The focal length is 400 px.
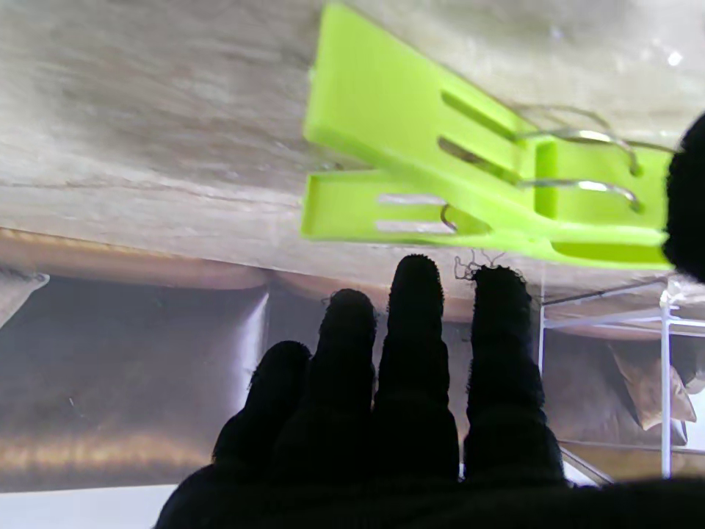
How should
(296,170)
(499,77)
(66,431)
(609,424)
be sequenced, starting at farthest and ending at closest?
1. (609,424)
2. (66,431)
3. (296,170)
4. (499,77)

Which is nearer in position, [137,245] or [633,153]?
[633,153]

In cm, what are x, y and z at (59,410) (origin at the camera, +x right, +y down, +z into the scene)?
(-27.2, 13.6, 39.0)

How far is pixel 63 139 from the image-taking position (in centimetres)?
17.0

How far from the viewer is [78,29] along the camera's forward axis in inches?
3.98

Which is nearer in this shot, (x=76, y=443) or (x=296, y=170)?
(x=296, y=170)

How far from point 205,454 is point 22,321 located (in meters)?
0.217

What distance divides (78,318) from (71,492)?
6.32 inches

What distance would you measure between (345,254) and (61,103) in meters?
0.239

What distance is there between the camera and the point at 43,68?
0.120m

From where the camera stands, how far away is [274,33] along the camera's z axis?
0.305 feet

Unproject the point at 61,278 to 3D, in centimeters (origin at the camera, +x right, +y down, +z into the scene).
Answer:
(-29.6, 1.4, 42.7)

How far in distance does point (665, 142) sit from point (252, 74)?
4.72 inches

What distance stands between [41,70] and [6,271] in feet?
1.235

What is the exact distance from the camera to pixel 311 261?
0.413 metres

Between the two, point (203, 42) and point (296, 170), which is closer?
point (203, 42)

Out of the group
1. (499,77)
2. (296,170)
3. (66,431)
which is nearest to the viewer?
(499,77)

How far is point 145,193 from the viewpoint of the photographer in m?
0.233

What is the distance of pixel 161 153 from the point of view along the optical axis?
0.567 ft

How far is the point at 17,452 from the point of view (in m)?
0.375

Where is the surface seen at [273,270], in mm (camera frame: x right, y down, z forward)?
(-96, 6, 502)

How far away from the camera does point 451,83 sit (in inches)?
3.83

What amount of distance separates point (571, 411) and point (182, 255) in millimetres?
637
